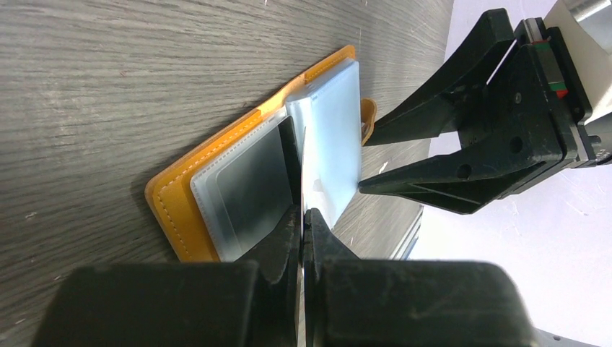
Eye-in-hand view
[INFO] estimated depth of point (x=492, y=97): 182 mm.
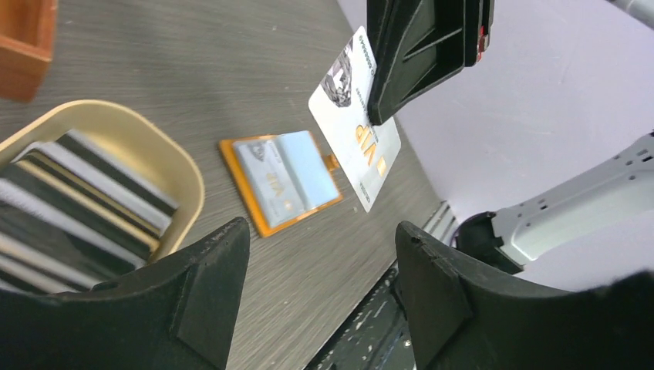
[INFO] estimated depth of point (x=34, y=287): 156 mm.
